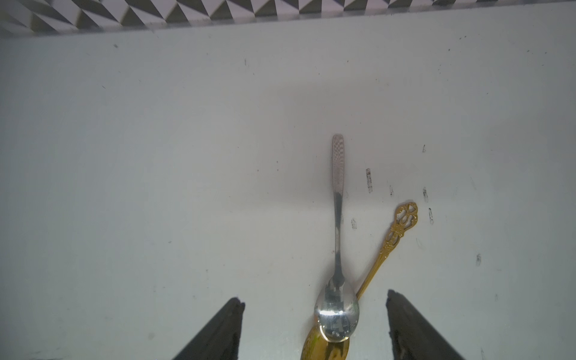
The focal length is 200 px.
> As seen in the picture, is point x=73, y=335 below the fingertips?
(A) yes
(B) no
A
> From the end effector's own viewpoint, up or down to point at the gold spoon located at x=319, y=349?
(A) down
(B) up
A
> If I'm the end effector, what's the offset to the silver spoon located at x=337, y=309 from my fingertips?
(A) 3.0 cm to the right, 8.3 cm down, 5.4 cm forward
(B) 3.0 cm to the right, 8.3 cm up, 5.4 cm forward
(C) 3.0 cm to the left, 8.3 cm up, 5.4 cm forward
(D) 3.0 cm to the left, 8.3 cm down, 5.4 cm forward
A
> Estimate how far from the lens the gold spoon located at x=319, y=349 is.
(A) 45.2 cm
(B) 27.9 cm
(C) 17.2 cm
C
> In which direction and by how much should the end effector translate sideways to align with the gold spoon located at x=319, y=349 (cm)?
1.3 cm to the right
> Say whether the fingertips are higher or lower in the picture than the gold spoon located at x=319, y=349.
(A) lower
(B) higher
B
